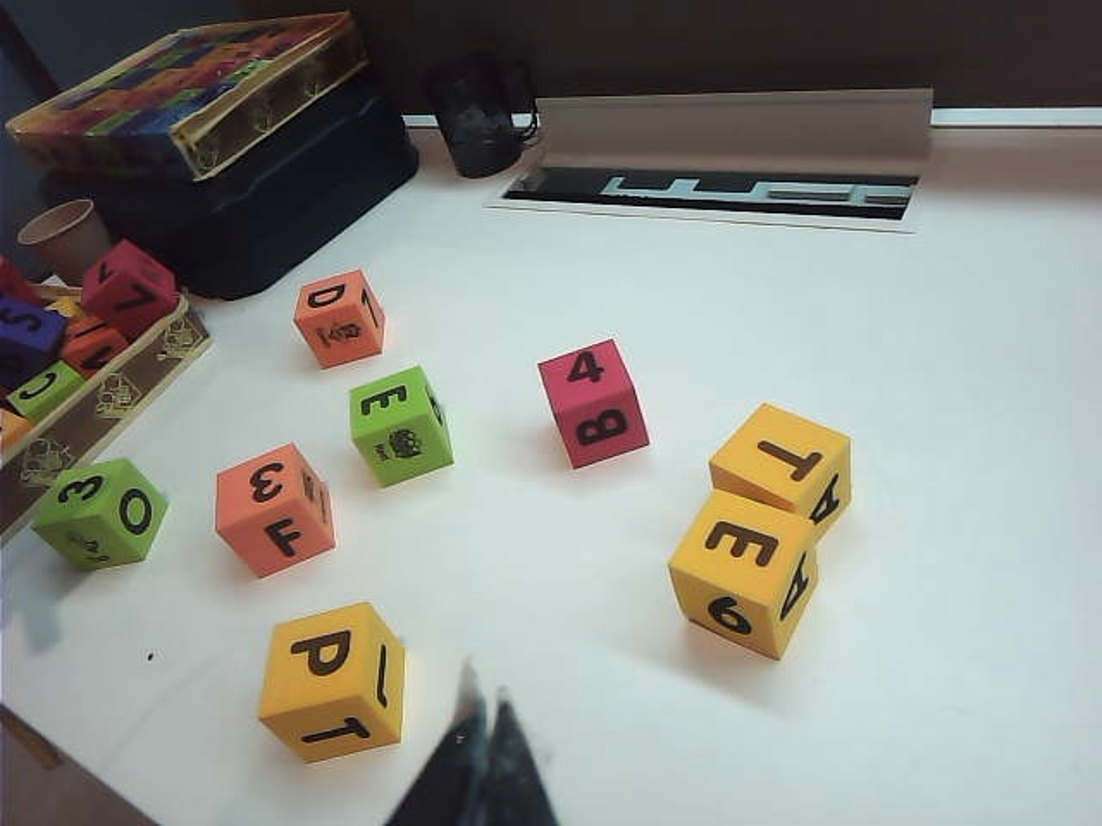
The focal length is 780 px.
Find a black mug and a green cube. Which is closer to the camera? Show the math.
Black mug: pixel (479, 114), depth ~ 78.6 cm
Green cube: pixel (100, 511), depth ~ 49.9 cm
Comparison: 49.9 < 78.6
Closer to the camera: green cube
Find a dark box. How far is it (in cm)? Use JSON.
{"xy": [260, 207], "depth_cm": 73.0}
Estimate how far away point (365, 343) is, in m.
0.627
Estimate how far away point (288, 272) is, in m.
0.773
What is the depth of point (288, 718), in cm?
36.2
